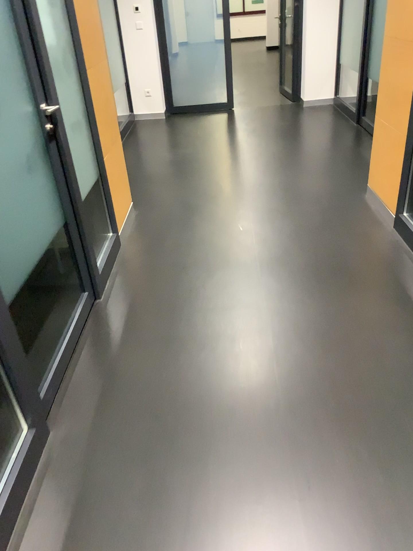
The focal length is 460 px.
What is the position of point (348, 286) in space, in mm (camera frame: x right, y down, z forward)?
(757, 89, 2414)

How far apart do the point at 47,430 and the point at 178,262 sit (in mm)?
1344

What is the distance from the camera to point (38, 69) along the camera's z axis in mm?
1917

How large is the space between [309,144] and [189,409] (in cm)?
357

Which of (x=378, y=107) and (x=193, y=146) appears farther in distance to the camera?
(x=193, y=146)

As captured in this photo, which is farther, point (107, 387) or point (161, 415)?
point (107, 387)

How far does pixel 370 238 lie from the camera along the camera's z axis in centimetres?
286

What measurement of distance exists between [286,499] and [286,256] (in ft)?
5.11

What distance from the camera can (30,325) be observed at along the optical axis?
2.32 metres

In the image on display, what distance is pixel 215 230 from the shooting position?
124 inches

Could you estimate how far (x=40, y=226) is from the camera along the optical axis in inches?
74.0

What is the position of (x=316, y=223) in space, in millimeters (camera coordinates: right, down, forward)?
(752, -310, 3100)

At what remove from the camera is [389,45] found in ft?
9.31

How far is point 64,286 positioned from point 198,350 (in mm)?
1029

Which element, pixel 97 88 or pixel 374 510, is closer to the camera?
pixel 374 510

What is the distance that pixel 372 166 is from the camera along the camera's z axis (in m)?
3.23

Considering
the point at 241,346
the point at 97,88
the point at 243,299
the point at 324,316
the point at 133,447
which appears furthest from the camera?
the point at 97,88

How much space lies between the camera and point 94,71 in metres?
2.71

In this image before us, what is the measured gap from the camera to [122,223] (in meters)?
3.23

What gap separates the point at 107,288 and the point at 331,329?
1.25 m

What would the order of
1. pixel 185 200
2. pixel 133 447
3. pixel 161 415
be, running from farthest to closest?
pixel 185 200 > pixel 161 415 > pixel 133 447

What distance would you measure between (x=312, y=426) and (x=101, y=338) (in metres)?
1.09

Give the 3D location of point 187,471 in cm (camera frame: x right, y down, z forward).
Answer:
(-6, 68, 154)
